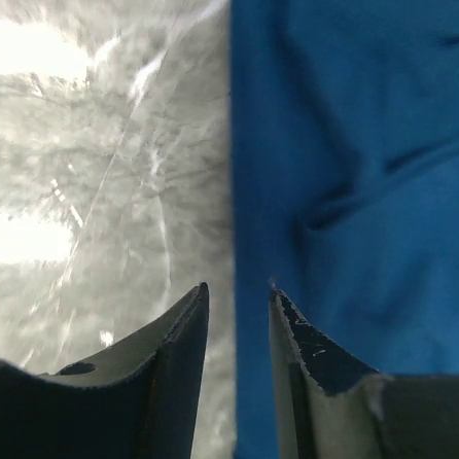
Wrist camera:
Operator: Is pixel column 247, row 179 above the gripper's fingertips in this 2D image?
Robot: yes
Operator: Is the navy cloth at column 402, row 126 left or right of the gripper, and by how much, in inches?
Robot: 2.9 in to the right
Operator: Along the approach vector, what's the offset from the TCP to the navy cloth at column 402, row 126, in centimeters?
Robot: 8.1 cm
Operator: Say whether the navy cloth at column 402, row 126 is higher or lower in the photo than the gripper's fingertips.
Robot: higher
